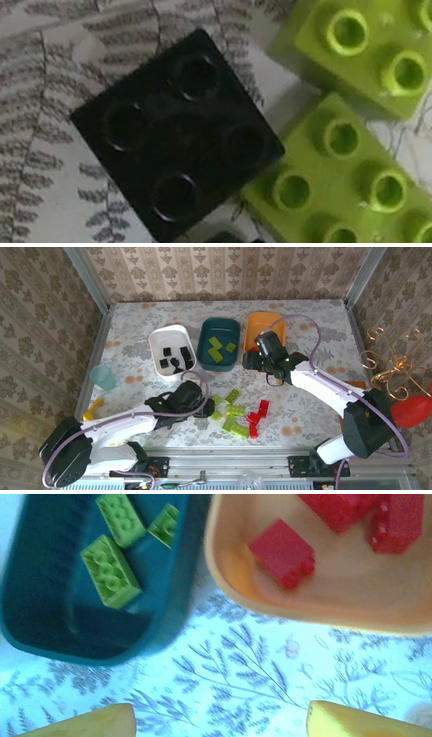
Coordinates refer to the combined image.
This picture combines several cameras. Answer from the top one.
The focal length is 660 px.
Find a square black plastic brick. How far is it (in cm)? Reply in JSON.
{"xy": [182, 139], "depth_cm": 12.7}
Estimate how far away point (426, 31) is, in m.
0.144
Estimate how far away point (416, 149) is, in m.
0.164
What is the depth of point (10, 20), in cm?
14.0
